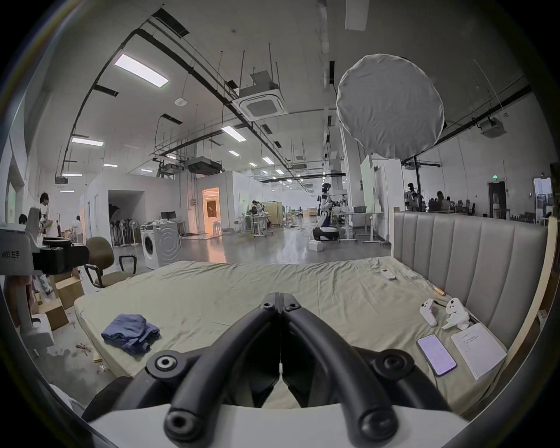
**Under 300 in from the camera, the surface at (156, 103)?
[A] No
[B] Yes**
B

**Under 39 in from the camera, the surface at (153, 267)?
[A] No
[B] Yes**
A

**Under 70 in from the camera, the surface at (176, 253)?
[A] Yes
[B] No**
B

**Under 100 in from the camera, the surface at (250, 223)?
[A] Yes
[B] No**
B

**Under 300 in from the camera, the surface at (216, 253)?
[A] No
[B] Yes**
B

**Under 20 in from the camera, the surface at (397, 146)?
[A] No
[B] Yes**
A

